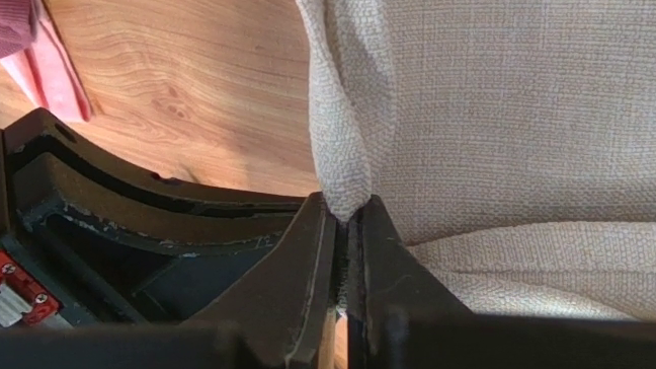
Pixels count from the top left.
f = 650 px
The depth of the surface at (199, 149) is 30.1 cm.
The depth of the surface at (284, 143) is 25.4 cm.
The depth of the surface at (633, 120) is 14.8 cm.
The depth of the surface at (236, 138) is 27.5 cm.
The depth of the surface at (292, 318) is 8.0 cm.
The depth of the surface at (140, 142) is 33.9 cm.
